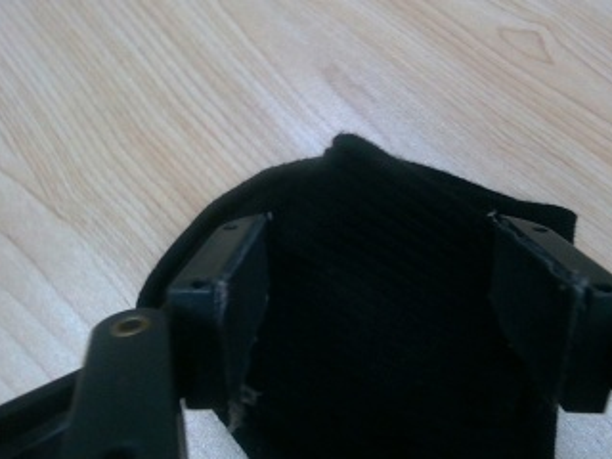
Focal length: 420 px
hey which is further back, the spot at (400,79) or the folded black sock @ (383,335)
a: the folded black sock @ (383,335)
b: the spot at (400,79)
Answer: b: the spot at (400,79)
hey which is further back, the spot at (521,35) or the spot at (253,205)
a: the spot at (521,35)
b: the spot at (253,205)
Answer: a: the spot at (521,35)
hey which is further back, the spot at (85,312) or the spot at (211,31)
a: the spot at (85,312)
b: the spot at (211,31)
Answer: b: the spot at (211,31)
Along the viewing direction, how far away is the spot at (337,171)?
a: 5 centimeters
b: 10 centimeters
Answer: b: 10 centimeters
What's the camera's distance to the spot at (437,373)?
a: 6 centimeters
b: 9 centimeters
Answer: b: 9 centimeters
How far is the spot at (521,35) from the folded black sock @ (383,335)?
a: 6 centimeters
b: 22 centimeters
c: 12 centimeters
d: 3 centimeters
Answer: c: 12 centimeters
